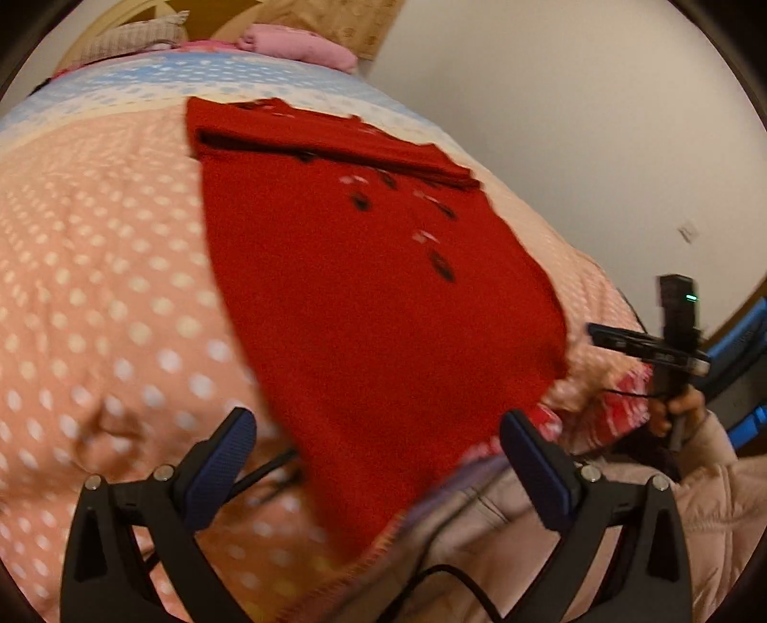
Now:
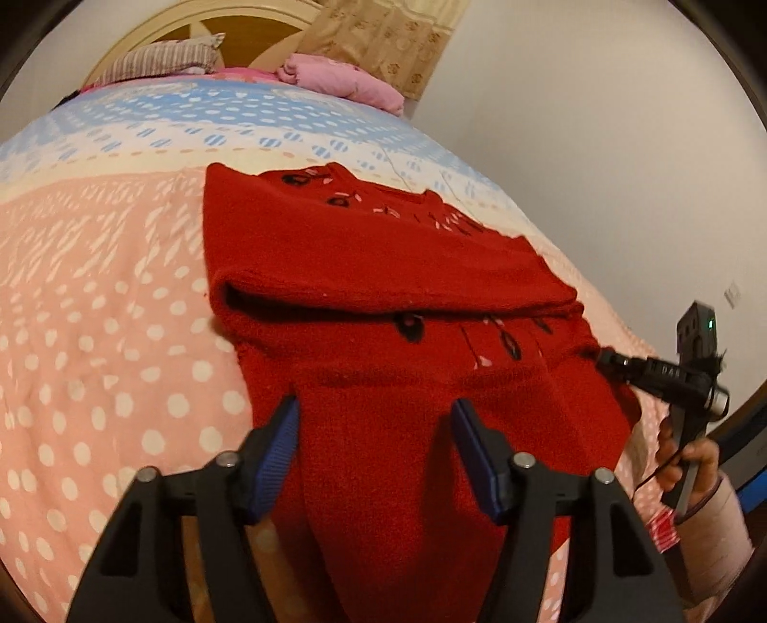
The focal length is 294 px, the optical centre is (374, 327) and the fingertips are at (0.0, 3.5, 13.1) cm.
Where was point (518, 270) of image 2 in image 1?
[416, 153]
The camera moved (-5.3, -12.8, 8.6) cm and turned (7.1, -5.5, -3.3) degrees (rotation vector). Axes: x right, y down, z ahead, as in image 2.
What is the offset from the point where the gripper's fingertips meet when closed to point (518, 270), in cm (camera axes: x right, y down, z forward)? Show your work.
In image 1: (416, 153)
Lens distortion: too large to triangulate
Estimated depth ≈ 27.6 cm
Right of the camera ≈ 15.0 cm
Down from the camera ≈ -6.0 cm
From the fingertips = (right, down, depth) - fingertips = (15.0, -6.0, 27.6) - (0.0, 3.5, 13.1) = (15.0, -9.5, 14.5) cm
Between the fingers? no
